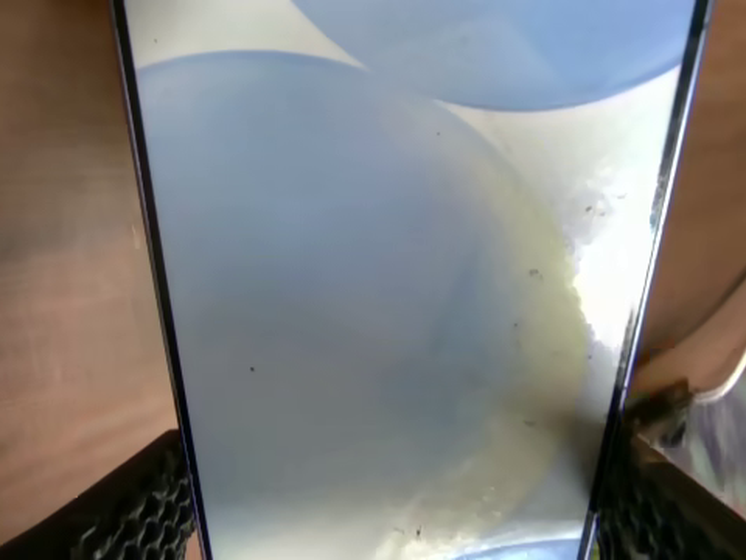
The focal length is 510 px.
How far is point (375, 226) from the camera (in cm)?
7.4
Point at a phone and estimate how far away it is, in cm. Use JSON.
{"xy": [404, 153], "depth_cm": 7.1}
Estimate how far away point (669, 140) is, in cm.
7.0
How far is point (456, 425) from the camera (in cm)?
8.7
